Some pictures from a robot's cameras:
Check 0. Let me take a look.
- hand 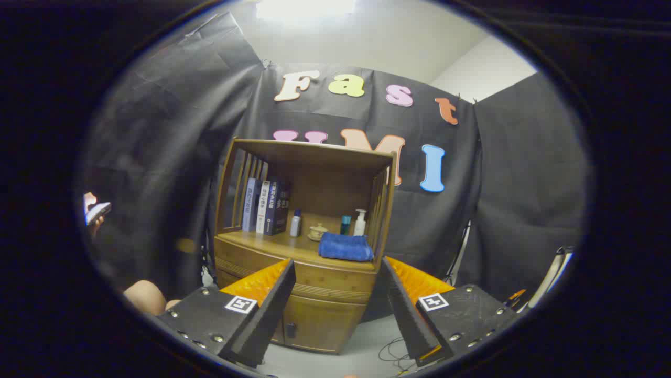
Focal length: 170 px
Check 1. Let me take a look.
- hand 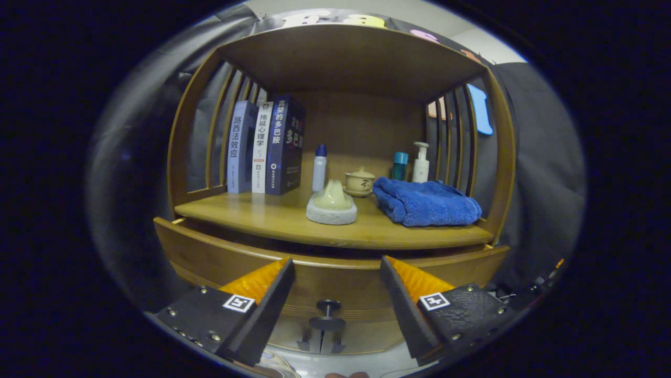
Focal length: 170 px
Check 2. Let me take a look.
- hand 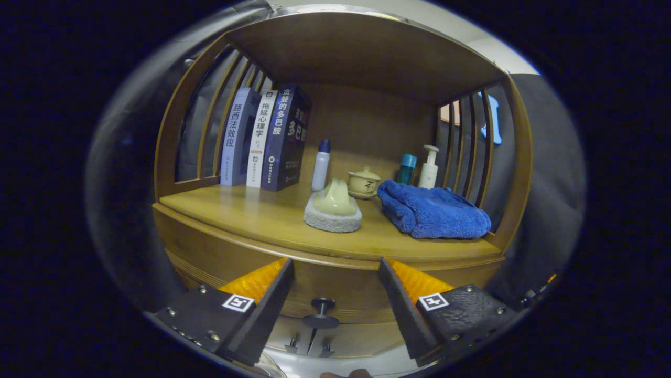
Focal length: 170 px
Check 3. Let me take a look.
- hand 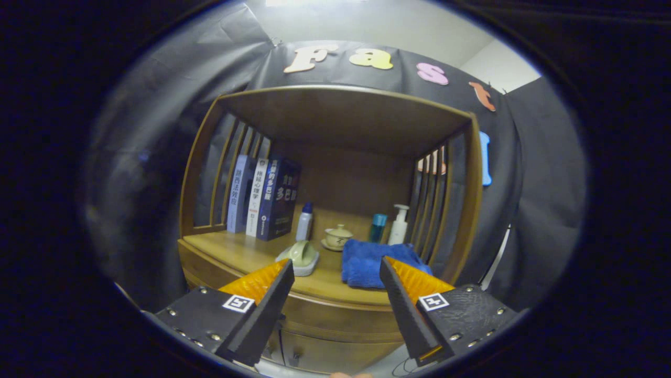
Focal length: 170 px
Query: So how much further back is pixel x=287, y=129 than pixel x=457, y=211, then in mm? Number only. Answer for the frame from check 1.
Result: 133
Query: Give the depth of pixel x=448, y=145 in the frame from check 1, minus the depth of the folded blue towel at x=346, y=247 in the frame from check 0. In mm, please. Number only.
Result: -169
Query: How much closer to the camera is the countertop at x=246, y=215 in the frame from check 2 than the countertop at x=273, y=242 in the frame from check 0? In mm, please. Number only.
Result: 383
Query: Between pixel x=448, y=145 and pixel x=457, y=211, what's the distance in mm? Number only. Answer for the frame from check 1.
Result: 234
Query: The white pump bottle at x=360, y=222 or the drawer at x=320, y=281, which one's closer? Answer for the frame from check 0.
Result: drawer
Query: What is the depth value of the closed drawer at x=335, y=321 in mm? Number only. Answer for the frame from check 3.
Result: 204
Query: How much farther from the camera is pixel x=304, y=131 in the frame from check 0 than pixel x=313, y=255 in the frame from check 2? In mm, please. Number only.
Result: 759
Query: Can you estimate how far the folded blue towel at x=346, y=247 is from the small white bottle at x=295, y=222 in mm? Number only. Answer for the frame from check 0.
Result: 310
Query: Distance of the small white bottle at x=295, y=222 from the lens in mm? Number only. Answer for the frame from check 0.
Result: 736
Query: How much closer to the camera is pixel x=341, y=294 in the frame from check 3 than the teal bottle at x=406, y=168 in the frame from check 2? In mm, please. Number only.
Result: 165
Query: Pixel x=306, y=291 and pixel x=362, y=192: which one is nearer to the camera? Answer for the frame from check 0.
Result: pixel x=306, y=291
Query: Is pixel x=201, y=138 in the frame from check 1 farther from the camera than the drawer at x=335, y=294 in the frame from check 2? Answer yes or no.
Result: yes
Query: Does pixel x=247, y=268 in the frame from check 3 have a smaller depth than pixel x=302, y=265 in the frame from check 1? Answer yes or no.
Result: no
